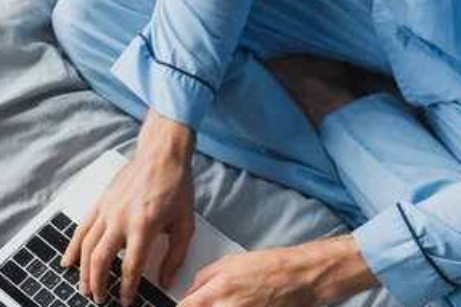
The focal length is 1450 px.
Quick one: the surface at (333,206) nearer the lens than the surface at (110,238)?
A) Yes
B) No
B
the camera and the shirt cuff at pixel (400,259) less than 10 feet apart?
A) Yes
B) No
A
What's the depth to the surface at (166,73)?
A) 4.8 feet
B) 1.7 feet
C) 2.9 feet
A
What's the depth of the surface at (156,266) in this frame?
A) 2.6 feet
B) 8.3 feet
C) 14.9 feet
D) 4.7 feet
D
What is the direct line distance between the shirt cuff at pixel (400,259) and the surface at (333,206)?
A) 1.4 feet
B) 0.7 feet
B
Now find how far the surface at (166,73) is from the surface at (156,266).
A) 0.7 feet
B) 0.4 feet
A
